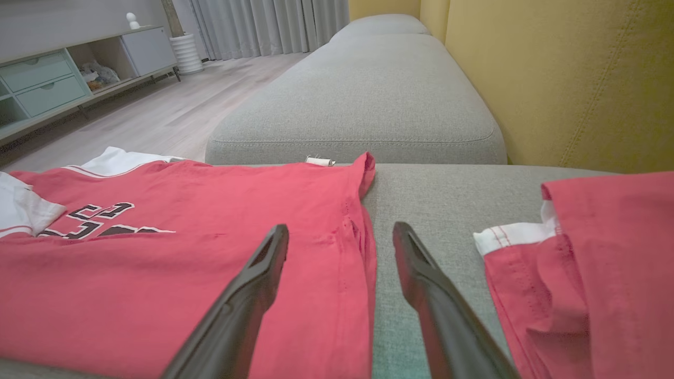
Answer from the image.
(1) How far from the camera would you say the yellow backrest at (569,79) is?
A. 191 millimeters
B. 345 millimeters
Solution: B.
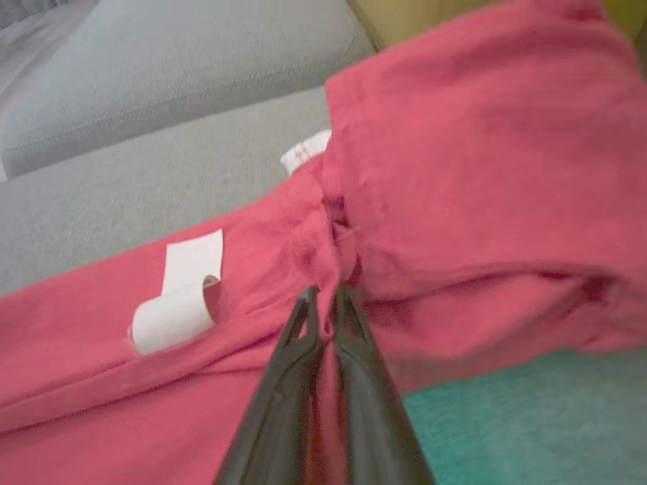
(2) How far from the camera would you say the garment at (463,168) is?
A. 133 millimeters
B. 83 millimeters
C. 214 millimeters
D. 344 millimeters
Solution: A.
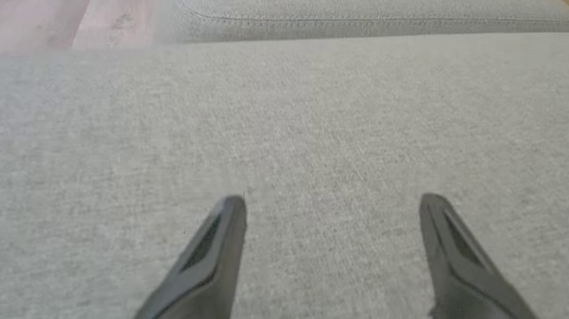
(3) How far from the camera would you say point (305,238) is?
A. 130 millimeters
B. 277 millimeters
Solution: A.
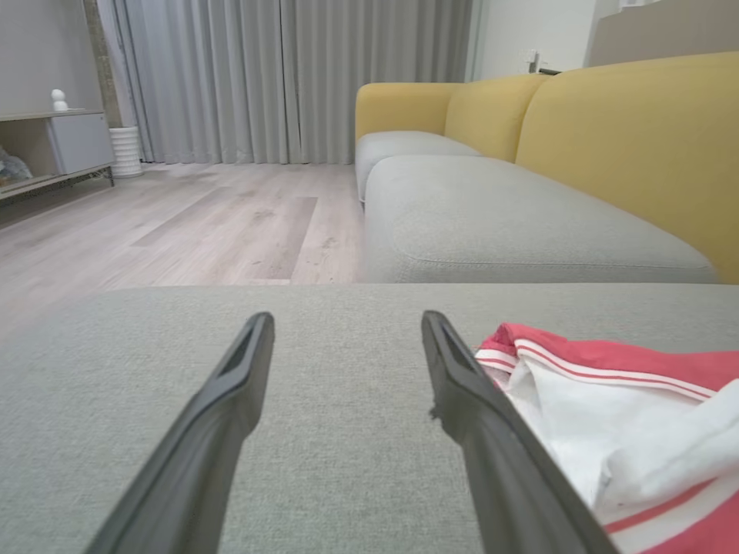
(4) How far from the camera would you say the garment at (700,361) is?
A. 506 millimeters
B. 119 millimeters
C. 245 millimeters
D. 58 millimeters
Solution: C.
